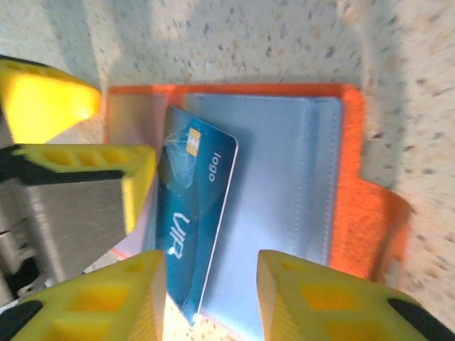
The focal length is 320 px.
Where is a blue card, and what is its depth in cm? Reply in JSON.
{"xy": [198, 209], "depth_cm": 14.3}
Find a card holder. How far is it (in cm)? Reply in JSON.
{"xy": [313, 160], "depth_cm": 11.7}
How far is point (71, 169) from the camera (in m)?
0.119
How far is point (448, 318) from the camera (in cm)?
9.3
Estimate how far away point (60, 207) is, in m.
0.113
